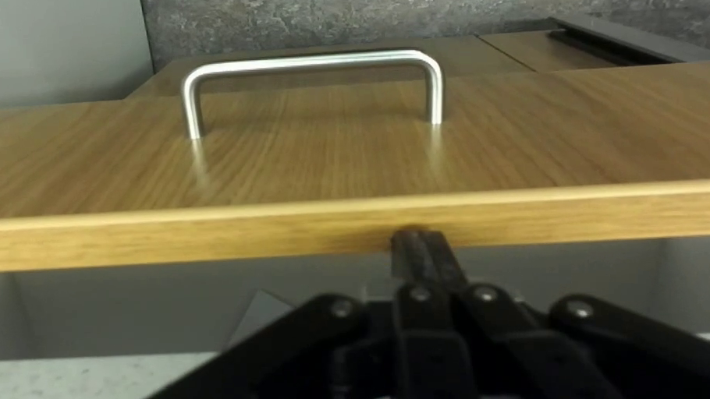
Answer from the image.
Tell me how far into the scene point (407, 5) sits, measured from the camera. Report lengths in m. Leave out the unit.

0.95

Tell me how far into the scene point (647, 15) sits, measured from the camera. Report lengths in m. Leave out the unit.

0.98

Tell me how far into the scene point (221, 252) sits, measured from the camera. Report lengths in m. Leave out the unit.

0.17

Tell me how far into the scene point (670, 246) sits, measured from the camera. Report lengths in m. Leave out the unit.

0.31

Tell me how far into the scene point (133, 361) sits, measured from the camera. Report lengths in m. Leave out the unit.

0.19

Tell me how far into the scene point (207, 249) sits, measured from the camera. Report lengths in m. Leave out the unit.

0.17

